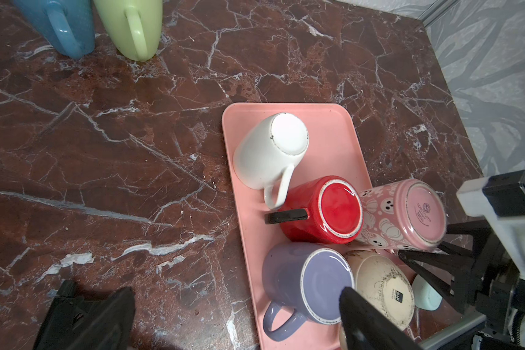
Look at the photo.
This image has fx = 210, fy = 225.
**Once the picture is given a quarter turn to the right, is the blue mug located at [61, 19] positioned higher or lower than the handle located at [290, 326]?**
higher

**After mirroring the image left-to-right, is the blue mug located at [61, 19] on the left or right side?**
right

